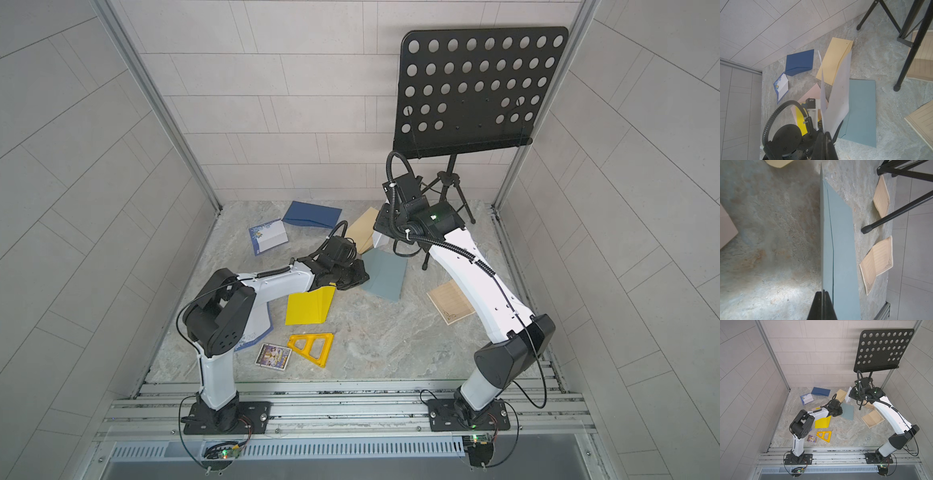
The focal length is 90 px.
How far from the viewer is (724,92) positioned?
1.764 feet

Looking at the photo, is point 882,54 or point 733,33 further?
point 733,33

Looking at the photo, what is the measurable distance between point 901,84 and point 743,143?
3.023 ft

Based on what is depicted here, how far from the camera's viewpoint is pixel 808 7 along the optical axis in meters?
0.38

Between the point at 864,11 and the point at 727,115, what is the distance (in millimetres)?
937

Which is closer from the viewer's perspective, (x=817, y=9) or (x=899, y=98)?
(x=899, y=98)

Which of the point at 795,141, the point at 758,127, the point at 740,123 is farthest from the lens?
the point at 758,127

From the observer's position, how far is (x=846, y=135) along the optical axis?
36.6cm

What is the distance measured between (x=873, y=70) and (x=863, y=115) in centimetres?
17.5

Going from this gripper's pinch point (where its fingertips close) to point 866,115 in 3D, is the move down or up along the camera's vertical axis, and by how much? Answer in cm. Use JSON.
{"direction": "down", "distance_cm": 7.6}

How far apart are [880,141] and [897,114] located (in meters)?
0.11

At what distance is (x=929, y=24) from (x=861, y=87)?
24.2cm

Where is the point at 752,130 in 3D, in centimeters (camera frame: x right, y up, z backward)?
(-53.2, -33.8, -60.8)

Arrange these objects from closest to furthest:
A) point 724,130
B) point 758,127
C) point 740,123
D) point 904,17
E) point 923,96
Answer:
point 923,96, point 904,17, point 724,130, point 740,123, point 758,127

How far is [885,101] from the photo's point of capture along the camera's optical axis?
13.28 inches

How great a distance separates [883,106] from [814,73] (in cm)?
34.9

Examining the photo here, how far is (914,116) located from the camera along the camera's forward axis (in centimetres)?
29.6

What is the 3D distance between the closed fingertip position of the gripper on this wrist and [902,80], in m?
0.31

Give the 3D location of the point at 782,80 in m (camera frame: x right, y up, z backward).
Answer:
(-0.300, -0.007, -0.601)

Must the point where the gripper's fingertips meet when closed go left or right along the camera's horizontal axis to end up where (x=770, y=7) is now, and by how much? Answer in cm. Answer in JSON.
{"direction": "left", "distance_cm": 21.5}

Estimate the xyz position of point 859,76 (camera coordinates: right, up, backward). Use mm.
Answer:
(144, 13, -396)

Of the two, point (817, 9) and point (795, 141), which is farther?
point (817, 9)

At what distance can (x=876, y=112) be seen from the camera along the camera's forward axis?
1.122ft

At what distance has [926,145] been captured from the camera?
10.66 inches

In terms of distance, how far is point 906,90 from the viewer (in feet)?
1.05

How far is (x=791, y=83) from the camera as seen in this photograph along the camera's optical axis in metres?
0.56

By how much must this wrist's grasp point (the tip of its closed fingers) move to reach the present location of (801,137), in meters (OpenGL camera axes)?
(-0.059, -0.076, -0.118)
